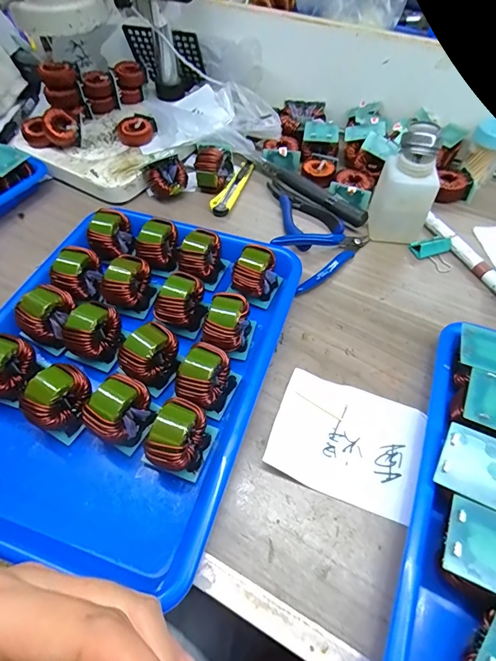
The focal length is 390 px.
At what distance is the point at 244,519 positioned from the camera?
28.2 centimetres

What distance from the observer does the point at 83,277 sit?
0.369 metres

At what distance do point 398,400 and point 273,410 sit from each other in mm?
111

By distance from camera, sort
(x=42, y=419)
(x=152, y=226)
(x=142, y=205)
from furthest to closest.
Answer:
(x=142, y=205) > (x=152, y=226) > (x=42, y=419)

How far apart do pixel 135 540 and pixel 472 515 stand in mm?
223

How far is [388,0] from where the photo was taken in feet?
2.241

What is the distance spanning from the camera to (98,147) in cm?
52.7

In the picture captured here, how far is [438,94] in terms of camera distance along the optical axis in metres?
0.504

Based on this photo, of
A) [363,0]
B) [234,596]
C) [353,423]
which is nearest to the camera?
[234,596]

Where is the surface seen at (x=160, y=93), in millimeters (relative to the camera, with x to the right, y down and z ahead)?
(-136, -371, 605)

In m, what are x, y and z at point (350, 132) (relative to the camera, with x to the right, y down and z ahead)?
(0.137, -0.265, 0.515)

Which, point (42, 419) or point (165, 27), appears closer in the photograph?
point (42, 419)

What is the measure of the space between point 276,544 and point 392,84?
0.573 m

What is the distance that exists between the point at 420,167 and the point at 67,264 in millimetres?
364

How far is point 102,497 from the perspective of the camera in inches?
11.30

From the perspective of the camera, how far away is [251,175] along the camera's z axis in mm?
531

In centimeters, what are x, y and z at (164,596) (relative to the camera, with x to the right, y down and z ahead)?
(-5.0, 15.9, 23.2)

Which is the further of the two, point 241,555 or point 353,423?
point 353,423

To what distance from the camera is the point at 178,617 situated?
36.5 centimetres

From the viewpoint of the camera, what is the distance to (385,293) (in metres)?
0.415

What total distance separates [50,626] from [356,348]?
314 mm

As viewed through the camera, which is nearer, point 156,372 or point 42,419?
point 42,419

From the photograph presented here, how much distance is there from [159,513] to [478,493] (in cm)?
21.8
